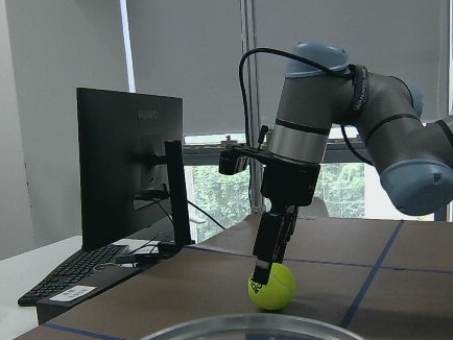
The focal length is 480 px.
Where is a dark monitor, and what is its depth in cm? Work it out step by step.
Position in the image: (125, 128)
Edge pixels: (129, 93), (129, 236)
Size in pixels = 236 - 93 = 143 px
Physical size ~ 31.4 cm
Depth = focal length * physical size / size in pixels = 480 * 31.4 / 143 = 105.4 cm
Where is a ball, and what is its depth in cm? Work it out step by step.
Position in the image: (271, 295)
Edge pixels: (253, 301), (293, 275)
Size in pixels = sqrt((293 - 253)**2 + (301 - 275)**2) = 48 px
Physical size ~ 6.8 cm
Depth = focal length * physical size / size in pixels = 480 * 6.8 / 48 = 68.0 cm
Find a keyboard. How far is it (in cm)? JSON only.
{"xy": [79, 266], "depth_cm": 125.1}
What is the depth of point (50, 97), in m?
2.262
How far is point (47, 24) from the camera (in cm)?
223.6
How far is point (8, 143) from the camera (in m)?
2.151
